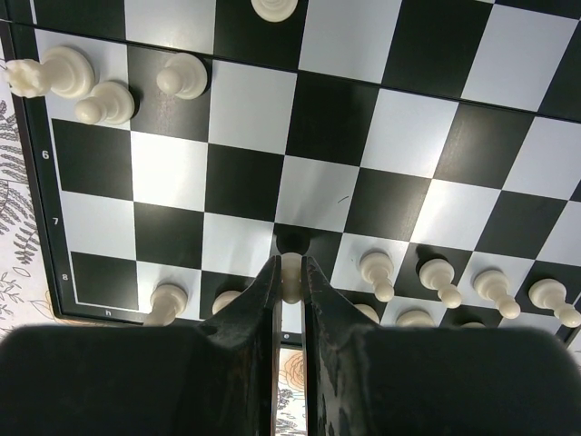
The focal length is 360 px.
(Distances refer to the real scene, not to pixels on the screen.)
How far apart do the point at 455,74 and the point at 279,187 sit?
8.1cm

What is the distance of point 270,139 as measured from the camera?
0.143 m

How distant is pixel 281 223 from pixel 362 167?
1.70 inches

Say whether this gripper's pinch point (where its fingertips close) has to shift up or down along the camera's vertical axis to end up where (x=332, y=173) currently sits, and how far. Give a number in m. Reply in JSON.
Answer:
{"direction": "up", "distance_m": 0.039}

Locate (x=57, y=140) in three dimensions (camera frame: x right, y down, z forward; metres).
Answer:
(-0.097, -0.034, 0.145)

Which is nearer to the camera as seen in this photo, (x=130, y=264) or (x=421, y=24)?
(x=421, y=24)

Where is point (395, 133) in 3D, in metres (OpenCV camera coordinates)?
(0.040, -0.035, 0.141)

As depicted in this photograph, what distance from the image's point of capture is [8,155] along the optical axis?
6.49 inches

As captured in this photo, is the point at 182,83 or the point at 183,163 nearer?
the point at 182,83

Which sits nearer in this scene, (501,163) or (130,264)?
(501,163)

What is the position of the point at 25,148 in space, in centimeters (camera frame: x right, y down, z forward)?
(-11.2, -3.1, 14.7)

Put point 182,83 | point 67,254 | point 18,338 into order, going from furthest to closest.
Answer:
point 67,254 > point 182,83 > point 18,338

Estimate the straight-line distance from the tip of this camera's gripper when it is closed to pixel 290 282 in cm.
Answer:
0.8

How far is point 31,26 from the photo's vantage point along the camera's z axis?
126 millimetres

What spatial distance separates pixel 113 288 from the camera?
0.179m

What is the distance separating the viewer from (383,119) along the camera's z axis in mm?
139

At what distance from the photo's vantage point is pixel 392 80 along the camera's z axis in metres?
0.133

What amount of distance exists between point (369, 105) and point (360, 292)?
9.0 cm

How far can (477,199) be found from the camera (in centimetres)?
15.4

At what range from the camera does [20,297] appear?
7.99 inches

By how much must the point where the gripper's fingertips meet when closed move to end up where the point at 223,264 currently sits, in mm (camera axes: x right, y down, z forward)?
(-32, 1, 22)

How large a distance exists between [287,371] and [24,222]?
0.562 feet

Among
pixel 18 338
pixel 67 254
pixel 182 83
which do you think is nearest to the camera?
pixel 18 338

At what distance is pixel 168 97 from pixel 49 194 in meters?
0.073

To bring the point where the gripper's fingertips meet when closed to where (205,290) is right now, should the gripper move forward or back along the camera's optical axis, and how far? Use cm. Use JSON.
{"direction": "forward", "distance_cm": 2.9}

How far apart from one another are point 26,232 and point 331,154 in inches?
6.41

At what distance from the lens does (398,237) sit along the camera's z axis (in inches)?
6.43
